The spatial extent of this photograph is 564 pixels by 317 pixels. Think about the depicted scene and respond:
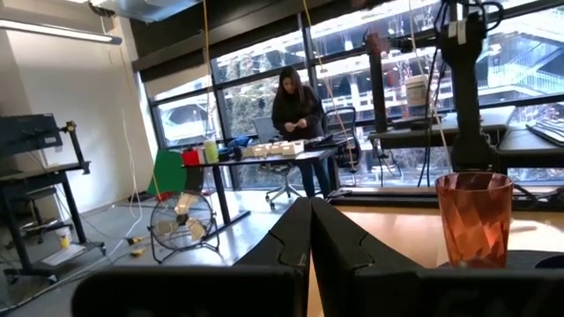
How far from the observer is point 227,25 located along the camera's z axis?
12.895 ft

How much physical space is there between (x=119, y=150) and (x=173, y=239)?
2.687 meters

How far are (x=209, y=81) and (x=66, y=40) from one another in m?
2.110

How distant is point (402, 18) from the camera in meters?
3.139

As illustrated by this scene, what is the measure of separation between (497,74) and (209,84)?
12.206 feet

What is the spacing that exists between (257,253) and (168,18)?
523.2 cm

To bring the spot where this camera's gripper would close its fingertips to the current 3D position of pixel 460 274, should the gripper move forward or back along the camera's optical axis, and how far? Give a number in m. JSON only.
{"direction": "back", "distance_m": 0.075}

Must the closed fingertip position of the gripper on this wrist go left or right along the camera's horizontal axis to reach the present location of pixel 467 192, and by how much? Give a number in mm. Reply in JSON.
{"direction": "right", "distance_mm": 235}

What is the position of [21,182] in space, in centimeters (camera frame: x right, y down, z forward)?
(-280.5, 22.8, 300.3)

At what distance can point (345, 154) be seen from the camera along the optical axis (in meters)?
3.191

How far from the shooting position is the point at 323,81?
3650mm

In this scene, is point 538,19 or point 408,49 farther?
point 538,19

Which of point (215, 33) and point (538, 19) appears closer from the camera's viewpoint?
point (538, 19)

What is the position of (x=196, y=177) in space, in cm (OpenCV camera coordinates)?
(-107.7, 19.6, 346.2)

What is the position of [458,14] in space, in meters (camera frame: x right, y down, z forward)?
(0.340, -0.287, 0.550)

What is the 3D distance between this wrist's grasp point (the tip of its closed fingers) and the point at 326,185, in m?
2.798

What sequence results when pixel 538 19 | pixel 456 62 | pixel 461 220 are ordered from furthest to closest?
1. pixel 538 19
2. pixel 456 62
3. pixel 461 220

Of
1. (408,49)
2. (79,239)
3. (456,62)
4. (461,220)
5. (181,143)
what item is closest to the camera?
(461,220)

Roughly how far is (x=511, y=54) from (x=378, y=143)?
2.708 meters

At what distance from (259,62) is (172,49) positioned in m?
1.517

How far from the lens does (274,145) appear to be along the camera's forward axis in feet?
8.740

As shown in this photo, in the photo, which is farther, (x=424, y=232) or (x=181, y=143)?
(x=181, y=143)

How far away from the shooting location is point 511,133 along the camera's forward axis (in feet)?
4.008

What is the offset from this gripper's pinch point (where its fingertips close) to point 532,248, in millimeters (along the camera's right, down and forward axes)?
(436, 138, 397)

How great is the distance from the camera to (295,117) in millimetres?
2995

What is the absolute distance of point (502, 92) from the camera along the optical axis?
2.967m

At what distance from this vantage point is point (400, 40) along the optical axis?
1.251 meters
